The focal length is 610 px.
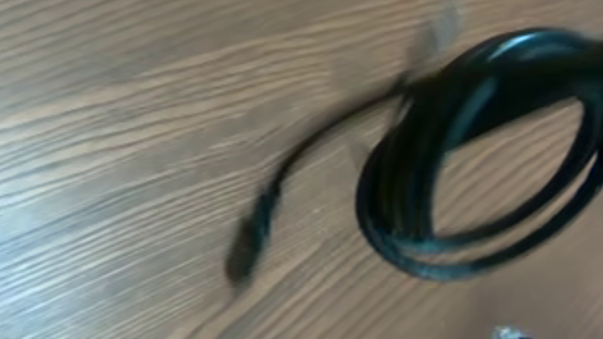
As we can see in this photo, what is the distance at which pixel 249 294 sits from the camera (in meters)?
0.407

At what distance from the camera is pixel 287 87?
1.584 ft

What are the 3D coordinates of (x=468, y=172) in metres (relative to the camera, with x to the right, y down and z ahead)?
(0.141, 0.002, 0.556)

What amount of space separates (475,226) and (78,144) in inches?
13.16

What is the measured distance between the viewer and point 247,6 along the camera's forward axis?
1.607 feet

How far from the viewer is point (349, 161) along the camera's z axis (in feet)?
1.611

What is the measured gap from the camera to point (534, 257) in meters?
0.564

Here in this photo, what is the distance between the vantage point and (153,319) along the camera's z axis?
1.205 feet

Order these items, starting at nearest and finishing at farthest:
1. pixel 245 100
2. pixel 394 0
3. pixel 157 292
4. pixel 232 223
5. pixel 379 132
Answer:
pixel 157 292 → pixel 232 223 → pixel 245 100 → pixel 379 132 → pixel 394 0

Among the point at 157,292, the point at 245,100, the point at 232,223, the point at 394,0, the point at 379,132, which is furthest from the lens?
the point at 394,0

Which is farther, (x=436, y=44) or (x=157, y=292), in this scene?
(x=436, y=44)

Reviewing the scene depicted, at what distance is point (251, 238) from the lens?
1.385 ft

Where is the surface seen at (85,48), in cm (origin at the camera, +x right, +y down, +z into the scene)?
(-14.8, -8.3, 40.1)

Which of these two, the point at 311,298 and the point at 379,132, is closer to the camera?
the point at 311,298

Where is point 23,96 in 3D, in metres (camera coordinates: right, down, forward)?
(-0.176, -0.046, 0.367)

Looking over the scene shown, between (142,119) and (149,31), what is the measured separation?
0.237 ft

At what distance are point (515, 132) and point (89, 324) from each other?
43.4 centimetres

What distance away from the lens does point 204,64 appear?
448mm

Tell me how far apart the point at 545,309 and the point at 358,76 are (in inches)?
9.77

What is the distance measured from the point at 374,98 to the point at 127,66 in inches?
8.44

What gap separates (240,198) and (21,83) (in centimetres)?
16.5

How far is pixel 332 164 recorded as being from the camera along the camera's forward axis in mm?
481

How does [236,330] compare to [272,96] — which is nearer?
[236,330]
